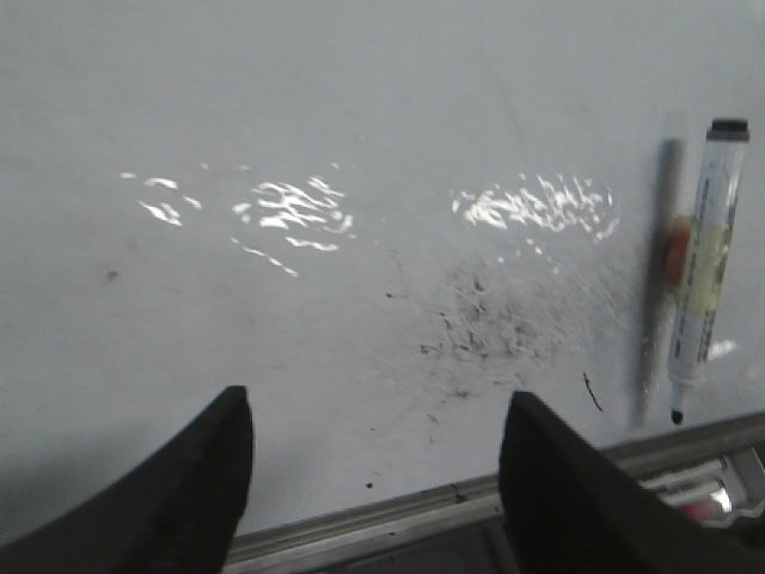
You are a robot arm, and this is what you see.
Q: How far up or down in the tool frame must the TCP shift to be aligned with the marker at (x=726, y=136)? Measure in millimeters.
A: up by 35 mm
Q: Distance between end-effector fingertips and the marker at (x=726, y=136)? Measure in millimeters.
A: roughly 207 mm
